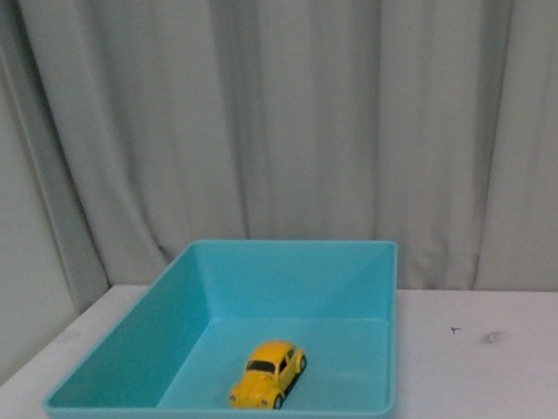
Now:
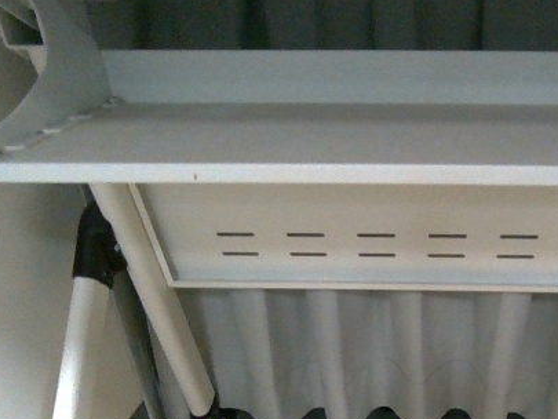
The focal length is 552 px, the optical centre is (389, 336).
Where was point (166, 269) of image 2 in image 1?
hidden
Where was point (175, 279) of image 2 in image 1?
hidden
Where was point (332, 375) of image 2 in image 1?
hidden
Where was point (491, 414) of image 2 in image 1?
hidden
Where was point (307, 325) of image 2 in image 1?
hidden
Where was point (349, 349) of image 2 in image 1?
hidden
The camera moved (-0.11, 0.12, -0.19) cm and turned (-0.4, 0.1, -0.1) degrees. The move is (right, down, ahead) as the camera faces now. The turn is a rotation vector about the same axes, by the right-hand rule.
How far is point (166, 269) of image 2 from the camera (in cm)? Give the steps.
Same point in image 1: hidden, so can't triangulate
Estimated depth ≈ 71.2 cm
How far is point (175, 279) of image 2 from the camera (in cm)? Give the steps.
Same point in image 1: hidden, so can't triangulate
Estimated depth ≈ 72.6 cm
